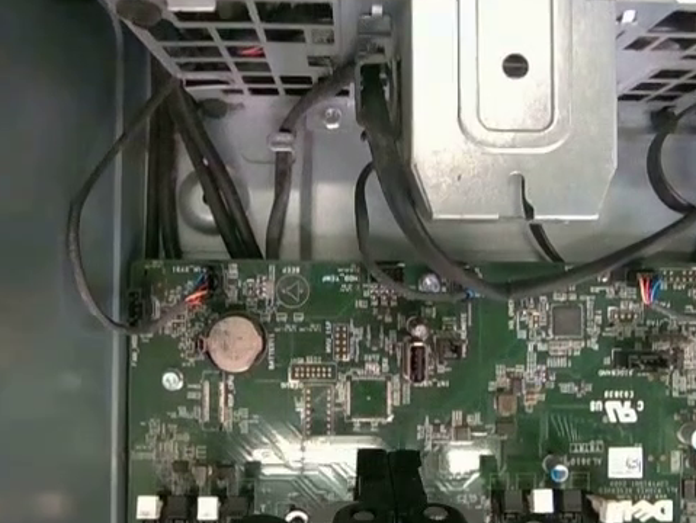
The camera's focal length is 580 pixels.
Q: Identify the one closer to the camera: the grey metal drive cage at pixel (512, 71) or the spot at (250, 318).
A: grey metal drive cage at pixel (512, 71)
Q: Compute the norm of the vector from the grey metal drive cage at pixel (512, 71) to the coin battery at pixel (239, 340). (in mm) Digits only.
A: 129
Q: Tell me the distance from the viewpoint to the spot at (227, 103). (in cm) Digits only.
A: 22.7
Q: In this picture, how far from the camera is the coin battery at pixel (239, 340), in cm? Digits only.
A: 20.7
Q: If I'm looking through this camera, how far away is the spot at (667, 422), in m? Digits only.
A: 0.214
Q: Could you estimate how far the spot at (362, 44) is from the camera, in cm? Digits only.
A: 16.2
